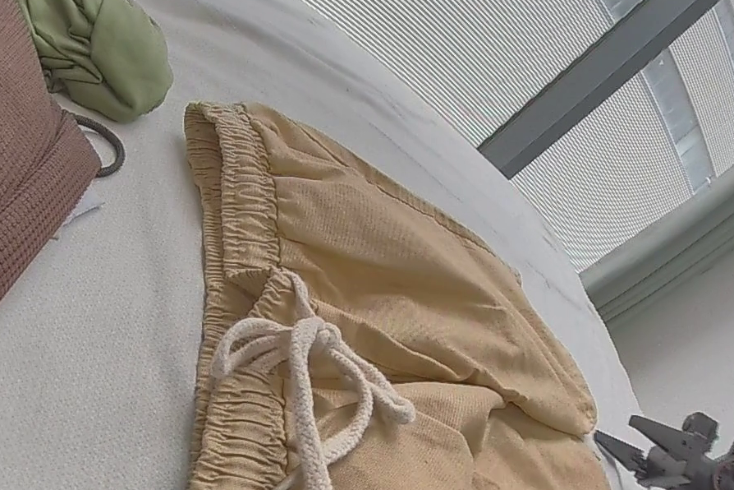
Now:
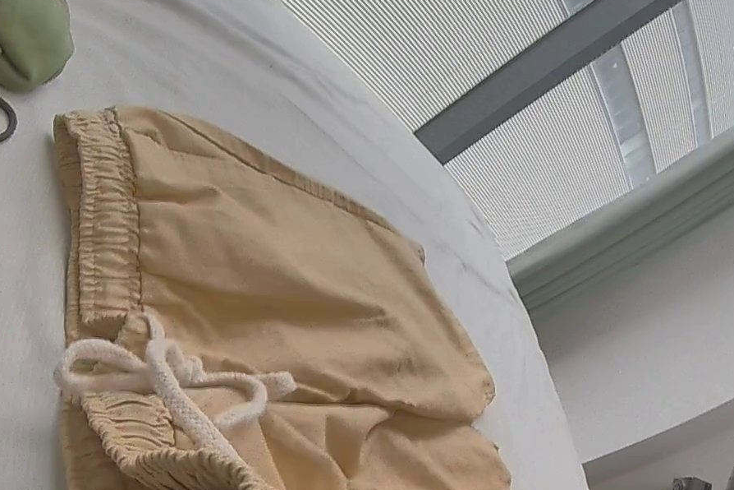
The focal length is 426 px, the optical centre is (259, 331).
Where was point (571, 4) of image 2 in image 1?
[615, 9]
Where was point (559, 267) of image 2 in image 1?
[630, 278]
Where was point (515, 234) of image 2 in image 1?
[581, 250]
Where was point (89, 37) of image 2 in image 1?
[179, 66]
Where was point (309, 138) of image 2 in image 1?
[395, 161]
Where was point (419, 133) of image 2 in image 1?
[481, 151]
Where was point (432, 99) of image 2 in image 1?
[487, 116]
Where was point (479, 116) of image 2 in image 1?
[541, 126]
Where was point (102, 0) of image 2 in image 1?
[183, 28]
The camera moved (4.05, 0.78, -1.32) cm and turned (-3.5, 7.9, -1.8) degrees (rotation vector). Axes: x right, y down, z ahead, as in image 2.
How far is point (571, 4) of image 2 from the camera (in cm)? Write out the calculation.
Same point in image 1: (615, 9)
Lens distortion: too large to triangulate
Depth by eye: about 96.9 cm
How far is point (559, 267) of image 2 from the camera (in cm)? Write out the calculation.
Same point in image 1: (630, 278)
Lens distortion: too large to triangulate
Depth by eye: about 163.6 cm
